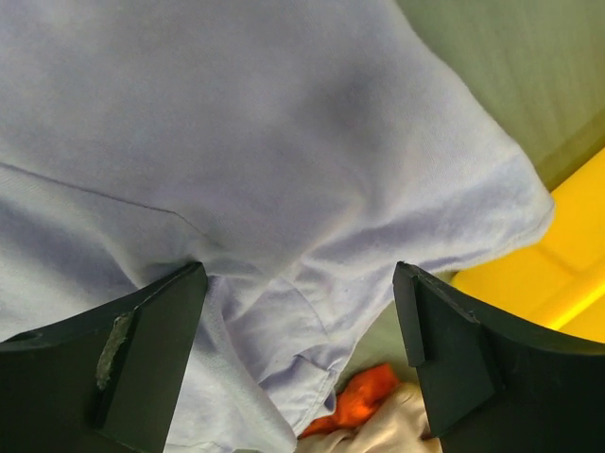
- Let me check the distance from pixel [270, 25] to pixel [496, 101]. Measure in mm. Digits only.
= 110
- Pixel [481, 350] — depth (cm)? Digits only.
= 7.9
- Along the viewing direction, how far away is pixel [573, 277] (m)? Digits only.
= 0.184
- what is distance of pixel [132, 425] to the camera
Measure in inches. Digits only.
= 3.6
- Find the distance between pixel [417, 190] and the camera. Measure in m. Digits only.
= 0.157
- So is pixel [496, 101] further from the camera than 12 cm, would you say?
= Yes.
